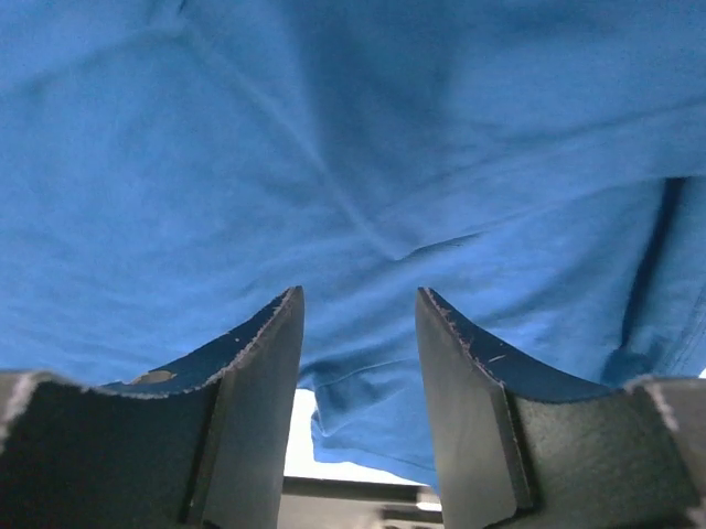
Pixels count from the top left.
| farther from camera (the spot at (x=537, y=285) vs the spot at (x=50, y=29)) | the spot at (x=537, y=285) |
| the spot at (x=59, y=195) vs the spot at (x=377, y=175) closest | the spot at (x=377, y=175) |
| depth of the spot at (x=448, y=272) | 8 inches |
| point-to-point distance the spot at (x=50, y=29)–the spot at (x=377, y=175) | 5 inches |
| the spot at (x=146, y=173)-the spot at (x=19, y=399) closer to camera | the spot at (x=19, y=399) |
